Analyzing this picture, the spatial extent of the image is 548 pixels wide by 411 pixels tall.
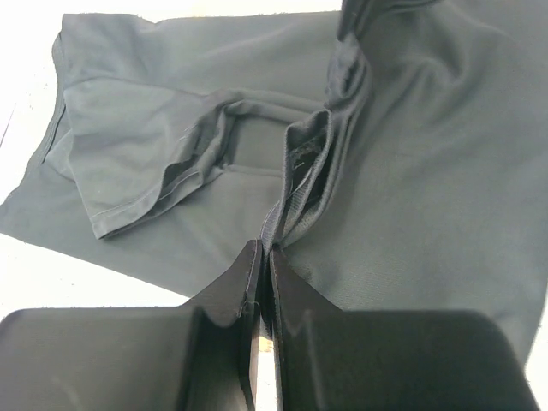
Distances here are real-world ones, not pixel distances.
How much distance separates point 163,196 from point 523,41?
0.801ft

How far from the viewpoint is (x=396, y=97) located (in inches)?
8.08

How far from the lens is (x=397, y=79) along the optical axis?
8.13 inches

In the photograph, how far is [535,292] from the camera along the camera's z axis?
17.2 cm

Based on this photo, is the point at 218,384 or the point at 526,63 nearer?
the point at 218,384

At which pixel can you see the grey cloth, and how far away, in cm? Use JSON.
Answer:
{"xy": [411, 155], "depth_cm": 20.1}

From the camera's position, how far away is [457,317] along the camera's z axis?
3.3 cm

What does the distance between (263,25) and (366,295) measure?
218mm

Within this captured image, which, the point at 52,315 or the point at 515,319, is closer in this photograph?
the point at 52,315

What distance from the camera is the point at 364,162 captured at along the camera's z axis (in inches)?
8.15

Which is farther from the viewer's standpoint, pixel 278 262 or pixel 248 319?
pixel 278 262

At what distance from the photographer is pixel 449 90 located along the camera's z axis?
0.647ft

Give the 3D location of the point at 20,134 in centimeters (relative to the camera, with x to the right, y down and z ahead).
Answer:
(-24.8, -7.4, 33.4)

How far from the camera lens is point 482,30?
0.195 meters

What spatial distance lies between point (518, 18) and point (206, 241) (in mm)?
240

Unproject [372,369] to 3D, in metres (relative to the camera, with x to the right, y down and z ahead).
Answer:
(0.009, 0.014, 0.029)

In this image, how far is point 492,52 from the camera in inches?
7.64

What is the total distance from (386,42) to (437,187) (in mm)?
96
